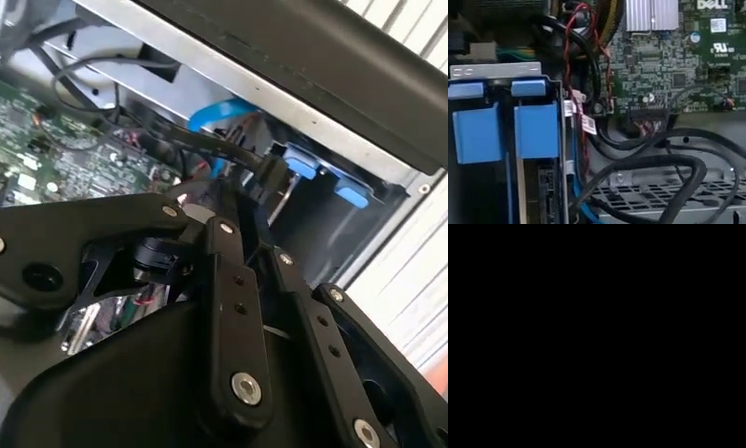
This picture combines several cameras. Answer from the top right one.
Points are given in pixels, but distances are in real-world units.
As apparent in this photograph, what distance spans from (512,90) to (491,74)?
0.044 feet

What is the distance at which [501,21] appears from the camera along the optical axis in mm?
306

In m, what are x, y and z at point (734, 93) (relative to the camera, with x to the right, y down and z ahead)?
(0.120, -0.016, 0.346)

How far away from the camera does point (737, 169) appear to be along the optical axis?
1.144ft

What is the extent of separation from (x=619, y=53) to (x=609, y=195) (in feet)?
0.39

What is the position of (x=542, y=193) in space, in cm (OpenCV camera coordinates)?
(-2.8, 4.2, 19.1)

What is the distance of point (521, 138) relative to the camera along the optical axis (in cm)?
18.5

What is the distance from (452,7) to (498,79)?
56mm

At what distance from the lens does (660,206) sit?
268mm

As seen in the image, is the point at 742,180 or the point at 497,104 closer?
the point at 497,104

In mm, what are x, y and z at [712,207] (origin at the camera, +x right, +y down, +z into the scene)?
(78, 65, 261)

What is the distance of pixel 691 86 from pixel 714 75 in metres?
0.02

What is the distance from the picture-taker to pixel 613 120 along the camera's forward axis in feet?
1.10

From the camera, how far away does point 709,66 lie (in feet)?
1.12

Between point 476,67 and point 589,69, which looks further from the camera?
point 589,69

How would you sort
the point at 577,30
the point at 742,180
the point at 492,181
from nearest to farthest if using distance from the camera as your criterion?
the point at 577,30 < the point at 492,181 < the point at 742,180

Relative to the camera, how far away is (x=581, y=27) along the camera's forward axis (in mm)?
285

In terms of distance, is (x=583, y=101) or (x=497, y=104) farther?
(x=583, y=101)

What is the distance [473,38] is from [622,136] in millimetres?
151

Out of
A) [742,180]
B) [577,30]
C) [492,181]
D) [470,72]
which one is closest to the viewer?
[470,72]

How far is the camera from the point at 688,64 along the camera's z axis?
338mm

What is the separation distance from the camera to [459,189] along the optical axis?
9.65 inches

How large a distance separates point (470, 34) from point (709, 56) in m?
0.20
